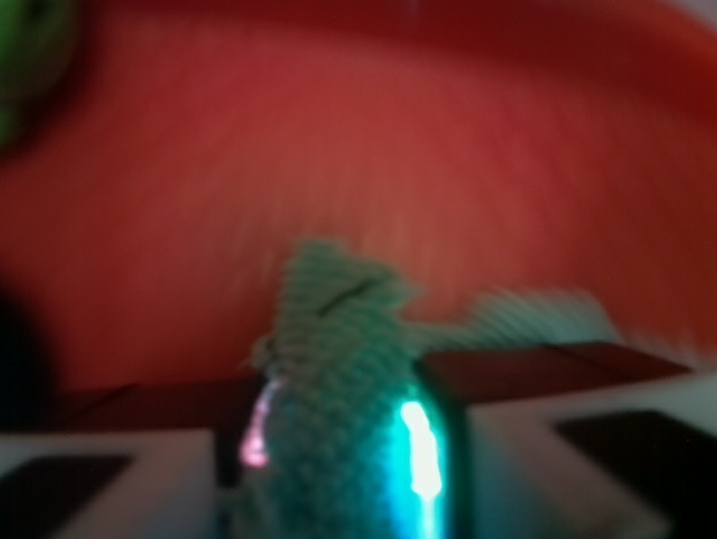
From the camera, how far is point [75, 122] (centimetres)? Roughly 8.6 centimetres.
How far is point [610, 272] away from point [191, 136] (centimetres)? Roughly 11.7 centimetres.
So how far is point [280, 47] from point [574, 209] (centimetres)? Roughly 9.0 centimetres.
